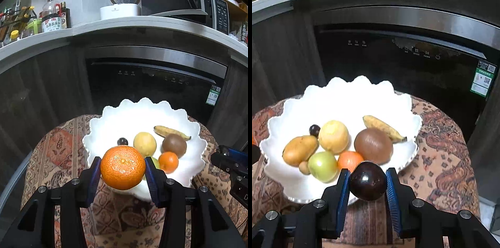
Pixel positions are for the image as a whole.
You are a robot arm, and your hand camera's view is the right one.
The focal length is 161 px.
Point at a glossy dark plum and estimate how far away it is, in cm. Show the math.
Pixel: (368, 181)
Edges: (353, 170), (383, 193)
Span in pixels = sqrt((383 - 353)^2 + (193 - 170)^2) = 38 px
True span: about 2.7 cm
Depth = focal length * true span / span in pixels = 161 * 2.7 / 38 = 11.4 cm
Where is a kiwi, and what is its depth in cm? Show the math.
Pixel: (373, 145)
Edges: (355, 138), (393, 152)
Span in pixels = sqrt((393 - 355)^2 + (152 - 138)^2) = 40 px
True span: about 6.4 cm
Depth = focal length * true span / span in pixels = 161 * 6.4 / 40 = 25.8 cm
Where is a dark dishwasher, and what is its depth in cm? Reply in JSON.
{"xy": [404, 63], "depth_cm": 39.5}
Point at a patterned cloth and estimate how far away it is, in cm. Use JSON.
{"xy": [443, 159], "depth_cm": 26.4}
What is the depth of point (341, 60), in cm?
51.9
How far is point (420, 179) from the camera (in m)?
0.247
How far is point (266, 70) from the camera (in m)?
0.453
